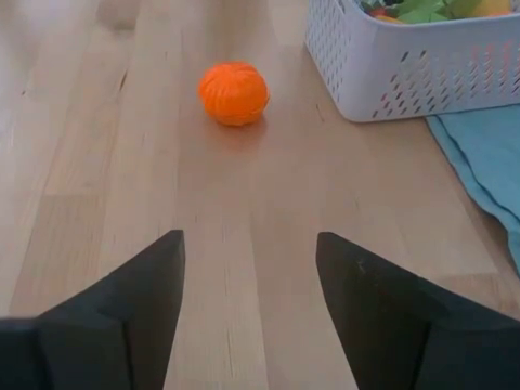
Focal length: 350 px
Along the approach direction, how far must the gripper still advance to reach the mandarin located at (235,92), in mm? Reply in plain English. The forward offset of the mandarin located at (235,92) from the gripper's fingertips along the tool axis is 167 mm.
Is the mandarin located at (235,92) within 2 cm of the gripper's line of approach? No
